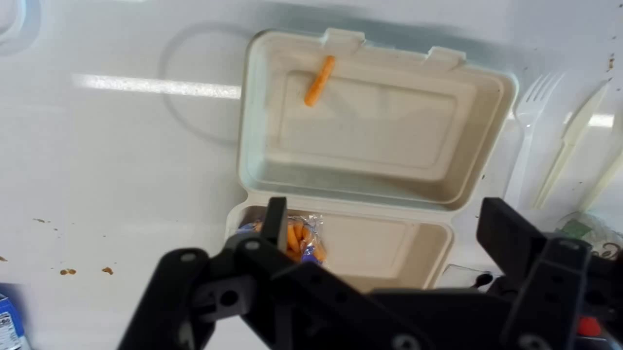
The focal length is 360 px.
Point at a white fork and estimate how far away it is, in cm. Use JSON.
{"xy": [533, 102], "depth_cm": 33.7}
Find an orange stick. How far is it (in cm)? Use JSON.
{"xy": [317, 88], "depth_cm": 31.3}
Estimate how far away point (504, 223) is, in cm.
13.8
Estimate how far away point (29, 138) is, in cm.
33.3
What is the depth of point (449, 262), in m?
0.454
